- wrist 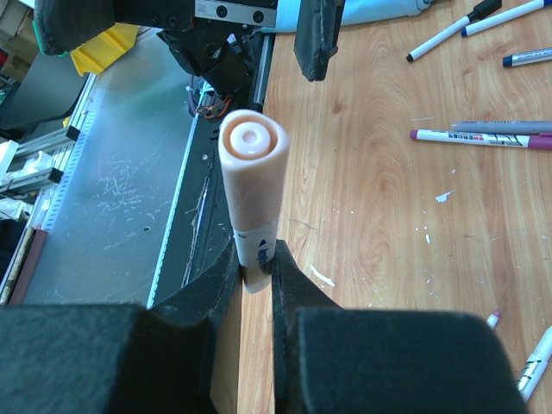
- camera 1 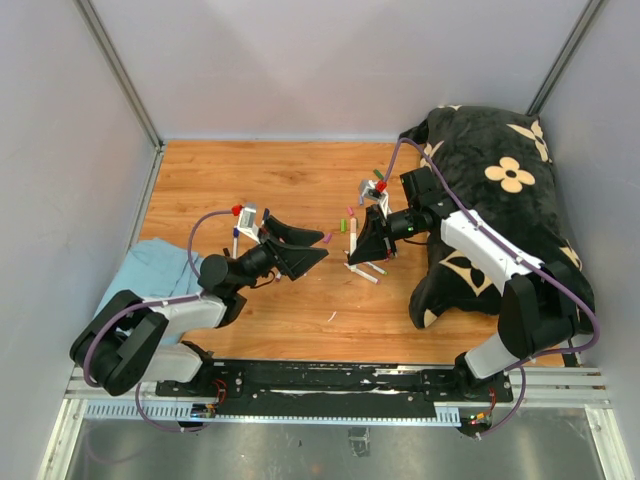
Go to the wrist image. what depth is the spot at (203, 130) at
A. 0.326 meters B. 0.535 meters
B. 0.535 meters
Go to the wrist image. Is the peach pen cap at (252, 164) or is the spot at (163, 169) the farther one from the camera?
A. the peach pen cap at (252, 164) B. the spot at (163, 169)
B. the spot at (163, 169)
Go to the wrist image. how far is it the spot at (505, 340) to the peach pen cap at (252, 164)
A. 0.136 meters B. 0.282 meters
B. 0.282 meters
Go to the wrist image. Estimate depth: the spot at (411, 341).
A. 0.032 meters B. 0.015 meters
A. 0.032 meters
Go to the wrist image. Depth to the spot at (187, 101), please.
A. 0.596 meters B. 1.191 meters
A. 0.596 meters
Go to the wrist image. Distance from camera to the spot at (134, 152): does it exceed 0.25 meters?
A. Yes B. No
A. Yes
